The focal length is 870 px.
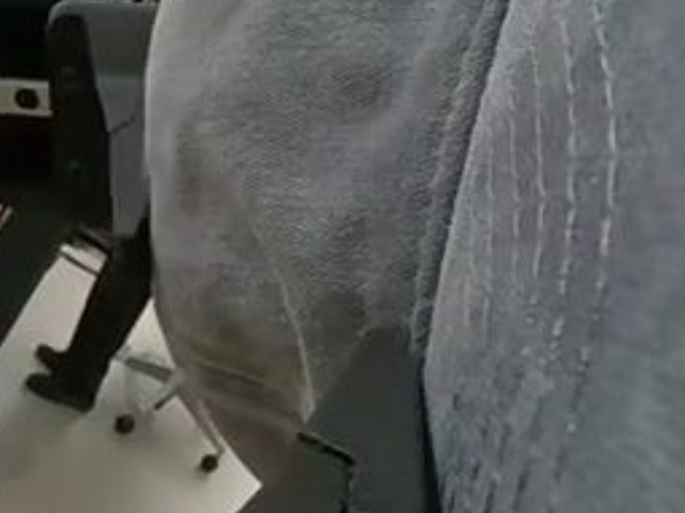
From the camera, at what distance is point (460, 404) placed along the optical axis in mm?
82

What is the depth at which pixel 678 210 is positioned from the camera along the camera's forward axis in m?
0.07

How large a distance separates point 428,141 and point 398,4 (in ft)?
0.07

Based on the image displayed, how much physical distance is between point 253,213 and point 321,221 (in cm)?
1.5

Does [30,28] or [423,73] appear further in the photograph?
[30,28]

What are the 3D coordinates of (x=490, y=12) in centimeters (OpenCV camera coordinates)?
(1.8, -3.0, 10.7)

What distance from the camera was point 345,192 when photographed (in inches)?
4.79

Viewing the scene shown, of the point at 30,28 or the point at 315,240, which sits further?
the point at 30,28

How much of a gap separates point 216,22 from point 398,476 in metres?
0.09

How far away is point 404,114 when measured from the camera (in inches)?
4.58

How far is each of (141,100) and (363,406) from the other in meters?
0.14

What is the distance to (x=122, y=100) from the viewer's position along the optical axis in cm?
20.5

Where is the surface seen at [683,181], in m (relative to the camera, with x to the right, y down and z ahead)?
(0.026, -0.006, 0.065)

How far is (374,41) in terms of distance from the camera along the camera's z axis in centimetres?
12.1

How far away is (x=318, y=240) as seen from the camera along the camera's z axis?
0.407 feet

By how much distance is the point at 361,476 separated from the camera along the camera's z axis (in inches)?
2.69

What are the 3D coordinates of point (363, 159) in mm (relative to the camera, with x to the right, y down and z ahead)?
(3, -13, 120)

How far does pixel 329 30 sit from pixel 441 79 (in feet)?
0.07

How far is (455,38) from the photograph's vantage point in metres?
0.11

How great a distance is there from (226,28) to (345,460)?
8.8cm
